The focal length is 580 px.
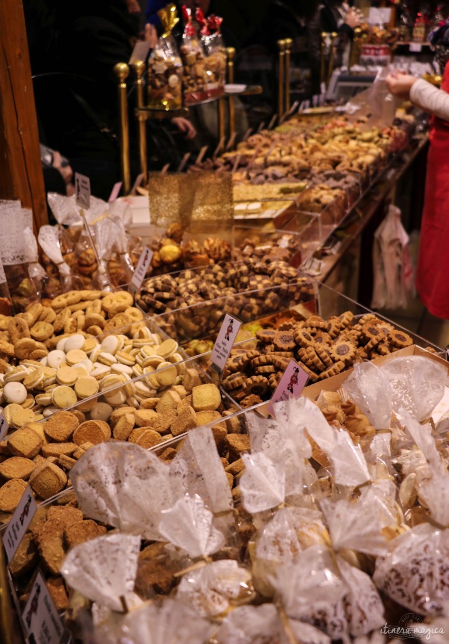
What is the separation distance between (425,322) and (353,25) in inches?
119

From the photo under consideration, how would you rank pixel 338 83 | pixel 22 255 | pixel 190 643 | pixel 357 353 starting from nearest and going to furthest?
pixel 190 643 < pixel 357 353 < pixel 22 255 < pixel 338 83

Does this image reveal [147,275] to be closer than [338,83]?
Yes

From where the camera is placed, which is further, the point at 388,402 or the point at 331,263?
the point at 331,263

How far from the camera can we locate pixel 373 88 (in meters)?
3.83

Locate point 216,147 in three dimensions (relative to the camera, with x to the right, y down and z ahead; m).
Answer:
(-0.06, -1.23, 4.12)

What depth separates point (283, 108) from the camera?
15.9 feet

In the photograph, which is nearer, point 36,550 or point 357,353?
point 36,550

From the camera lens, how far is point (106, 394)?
56.9 inches

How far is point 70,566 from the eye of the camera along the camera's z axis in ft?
2.81

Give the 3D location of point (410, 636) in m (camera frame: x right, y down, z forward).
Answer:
(0.28, 0.47, 0.87)

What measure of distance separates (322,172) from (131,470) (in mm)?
2446

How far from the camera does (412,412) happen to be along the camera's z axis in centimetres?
127

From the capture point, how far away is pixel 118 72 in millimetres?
2879

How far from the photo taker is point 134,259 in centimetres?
225

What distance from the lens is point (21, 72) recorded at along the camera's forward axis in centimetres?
196

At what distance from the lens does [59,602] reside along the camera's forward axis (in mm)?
975

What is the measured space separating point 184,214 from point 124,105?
0.99 meters

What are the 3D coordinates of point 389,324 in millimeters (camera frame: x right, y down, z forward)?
(497, 9, 1755)

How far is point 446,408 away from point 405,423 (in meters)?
0.47

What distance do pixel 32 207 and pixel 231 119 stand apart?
2.28 metres

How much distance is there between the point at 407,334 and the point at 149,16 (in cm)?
261

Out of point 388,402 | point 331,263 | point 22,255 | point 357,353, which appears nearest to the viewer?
point 388,402
